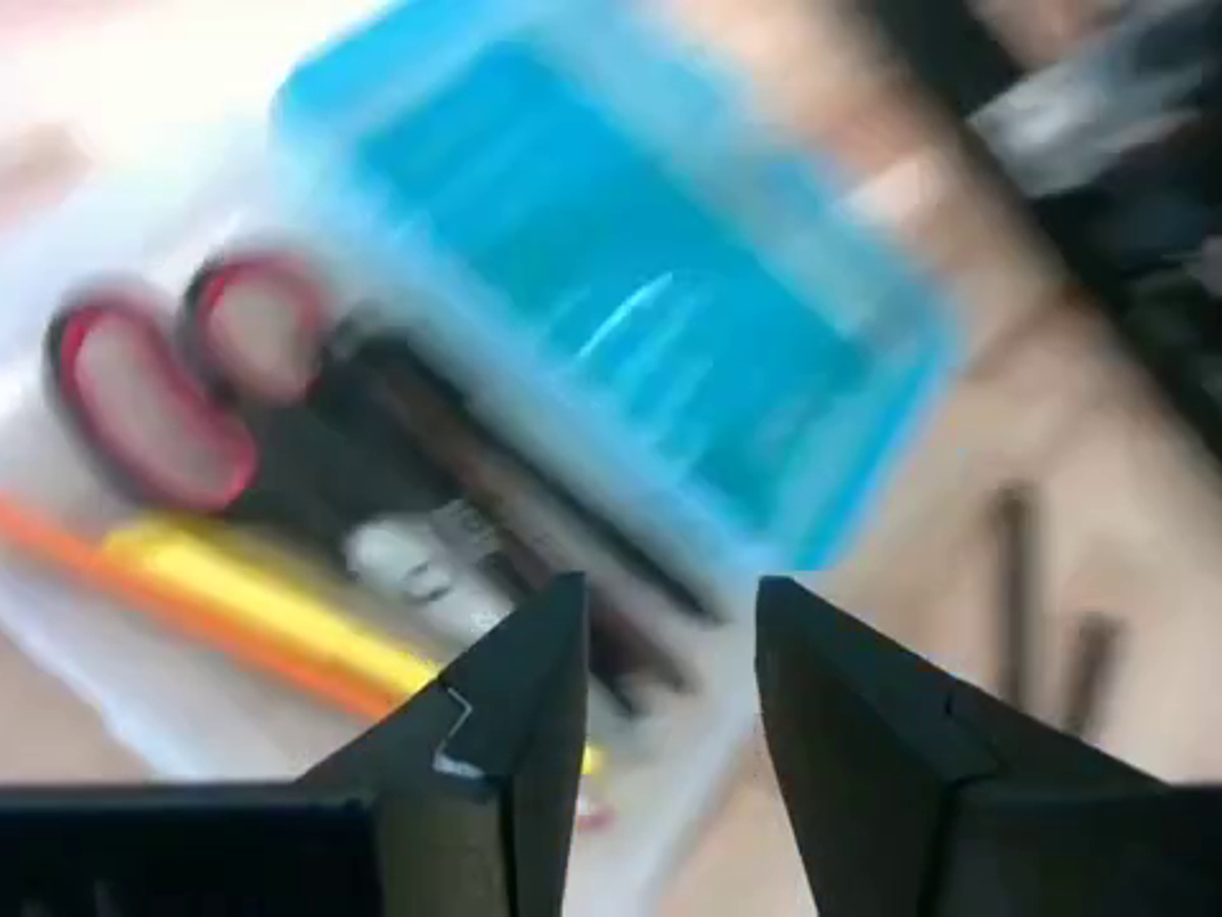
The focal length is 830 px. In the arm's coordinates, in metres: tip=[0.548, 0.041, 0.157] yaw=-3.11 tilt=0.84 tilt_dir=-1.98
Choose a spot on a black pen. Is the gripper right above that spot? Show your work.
Black pen: pixel (566, 492)
Spot straight below the gripper: (418, 714)
Offset right in the picture ≈ 0.035 m
Offset up in the picture ≈ 0.064 m
Picture right, in the arm's axes = (cos(yaw), sin(yaw)) = (cos(-3.11), sin(-3.11)) = (-1.000, -0.032)
Picture up, in the arm's axes = (-sin(yaw), cos(yaw)) = (0.032, -1.000)
Move = offset right × picture right + offset up × picture up = 0.035 × (-1.000, -0.032) + 0.064 × (0.032, -1.000) = (-0.033, -0.065) m
Target = tip + move = (0.548, 0.041) + (-0.033, -0.065) = (0.515, -0.024) m
Length of the move = √((-0.033)² + (-0.065)²) = 0.073 m
Lined up (within 0.02 m)? 0.073 ≥ 0.02, so no
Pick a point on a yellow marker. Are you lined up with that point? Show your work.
Yellow marker: pixel (273, 592)
Spot straight below the gripper: (418, 714)
Offset right in the picture ≈ -0.043 m
Offset up in the picture ≈ 0.027 m
Picture right, in the arm's axes = (cos(yaw), sin(yaw)) = (cos(-3.11), sin(-3.11)) = (-1.000, -0.032)
Picture up, in the arm's axes = (-sin(yaw), cos(yaw)) = (0.032, -1.000)
Move = offset right × picture right + offset up × picture up = -0.043 × (-1.000, -0.032) + 0.027 × (0.032, -1.000) = (0.044, -0.026) m
Target = tip + move = (0.548, 0.041) + (0.044, -0.026) = (0.592, 0.015) m
Length of the move = √(0.044² + (-0.026)²) = 0.051 m
Lined up (within 0.02 m)? 0.051 ≥ 0.02, so no
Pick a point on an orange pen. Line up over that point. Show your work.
Orange pen: pixel (159, 592)
Spot straight below the gripper: (418, 714)
Offset right in the picture ≈ -0.069 m
Offset up in the picture ≈ 0.025 m
Picture right, in the arm's axes = (cos(yaw), sin(yaw)) = (cos(-3.11), sin(-3.11)) = (-1.000, -0.032)
Picture up, in the arm's axes = (-sin(yaw), cos(yaw)) = (0.032, -1.000)
Move = offset right × picture right + offset up × picture up = -0.069 × (-1.000, -0.032) + 0.025 × (0.032, -1.000) = (0.070, -0.023) m
Target = tip + move = (0.548, 0.041) + (0.070, -0.023) = (0.618, 0.018) m
Length of the move = √(0.070² + (-0.023)²) = 0.074 m
Already lined up (within 0.02 m)? 0.074 ≥ 0.02, so no
